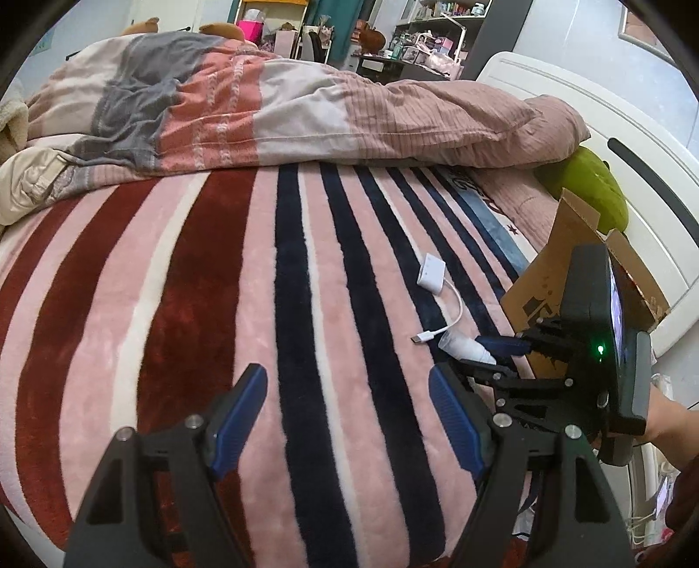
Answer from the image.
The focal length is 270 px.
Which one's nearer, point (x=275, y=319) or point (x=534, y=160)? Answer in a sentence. Point (x=275, y=319) sits closer.
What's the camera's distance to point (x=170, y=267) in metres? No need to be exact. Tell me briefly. 0.21 meters or so.
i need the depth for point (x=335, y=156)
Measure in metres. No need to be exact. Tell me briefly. Somewhere near 0.40 meters.
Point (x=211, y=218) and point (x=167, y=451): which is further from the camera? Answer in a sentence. Point (x=211, y=218) is farther.
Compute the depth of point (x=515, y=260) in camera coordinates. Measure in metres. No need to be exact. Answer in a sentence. The depth is 0.40 meters.
